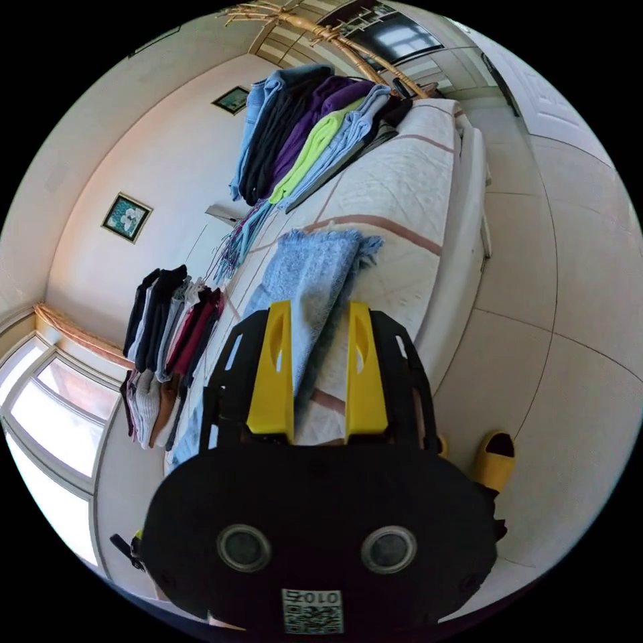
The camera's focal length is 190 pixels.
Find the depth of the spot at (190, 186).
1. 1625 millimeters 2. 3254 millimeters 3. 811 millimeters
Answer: 1. 1625 millimeters
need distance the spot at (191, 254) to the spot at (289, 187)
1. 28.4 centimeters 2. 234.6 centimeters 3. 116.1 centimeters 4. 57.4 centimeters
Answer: 2. 234.6 centimeters
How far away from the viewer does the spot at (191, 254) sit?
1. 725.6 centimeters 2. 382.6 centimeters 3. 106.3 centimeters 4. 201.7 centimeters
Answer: 4. 201.7 centimeters
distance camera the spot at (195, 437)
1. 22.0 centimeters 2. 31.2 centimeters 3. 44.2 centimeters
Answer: 2. 31.2 centimeters
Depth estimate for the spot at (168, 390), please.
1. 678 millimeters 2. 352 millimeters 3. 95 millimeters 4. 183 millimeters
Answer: 1. 678 millimeters
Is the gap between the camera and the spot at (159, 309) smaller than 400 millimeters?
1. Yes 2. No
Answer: 2. No
